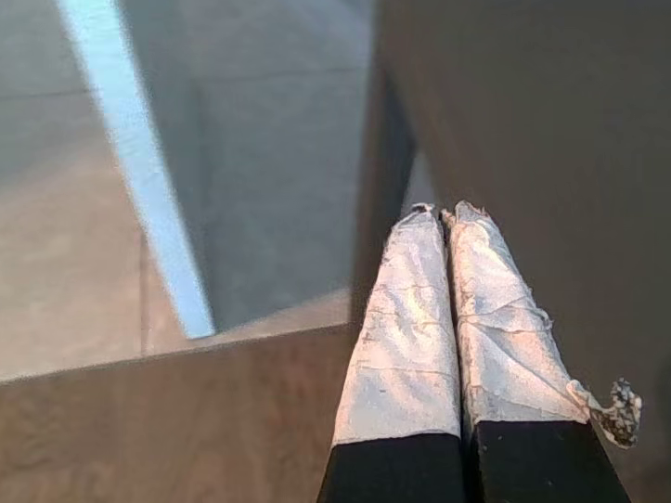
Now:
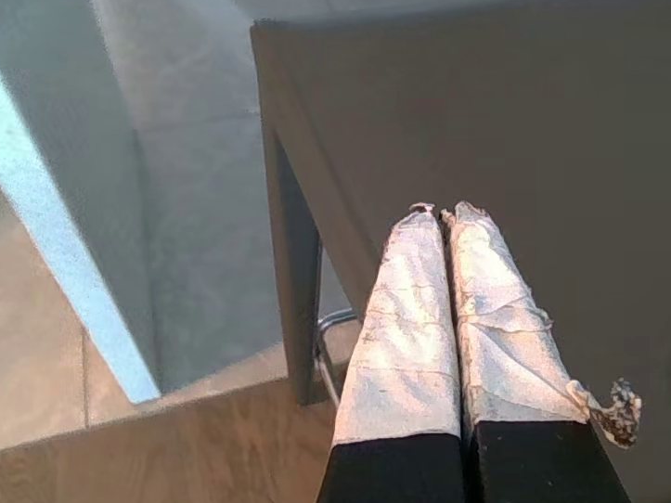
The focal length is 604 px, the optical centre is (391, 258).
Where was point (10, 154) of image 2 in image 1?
[115, 76]
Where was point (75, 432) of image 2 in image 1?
[132, 360]
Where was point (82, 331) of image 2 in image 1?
[142, 267]
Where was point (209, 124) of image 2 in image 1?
[268, 79]
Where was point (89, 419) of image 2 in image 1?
[146, 350]
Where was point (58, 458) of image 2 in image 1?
[116, 384]
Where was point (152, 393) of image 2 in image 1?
[208, 331]
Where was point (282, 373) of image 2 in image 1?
[331, 322]
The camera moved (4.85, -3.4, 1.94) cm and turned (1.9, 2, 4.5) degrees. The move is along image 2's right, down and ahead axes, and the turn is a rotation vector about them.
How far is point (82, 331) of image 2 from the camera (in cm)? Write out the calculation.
Same point in image 1: (142, 267)
Lens distortion: small
With the camera's turn undone = (142, 267) rotated by (-1.9, -2, -4.5) degrees = (119, 308)
Disparity in x = 119 - 82 = 37 px
Pixels from centre = 119 - 391 = -272 px
Depth = (focal length · move right - pixels from centre · move ahead) / disparity = (604 · 4.85 - (-272) · 1.94) / 37 = (2929.4 - (-527.68)) / 37 = 3457.08 / 37 = 93.4 cm
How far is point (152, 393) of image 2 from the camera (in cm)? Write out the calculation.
Same point in image 1: (208, 331)
Lens distortion: small
With the camera's turn undone = (208, 331) rotated by (-1.9, -2, -4.5) degrees = (191, 368)
Disparity in x = 191 - 152 = 39 px
Pixels from centre = 191 - 391 = -200 px
Depth = (focal length · move right - pixels from centre · move ahead) / disparity = (604 · 4.85 - (-200) · 1.94) / 39 = (2929.4 - (-388)) / 39 = 3317.4 / 39 = 85.1 cm
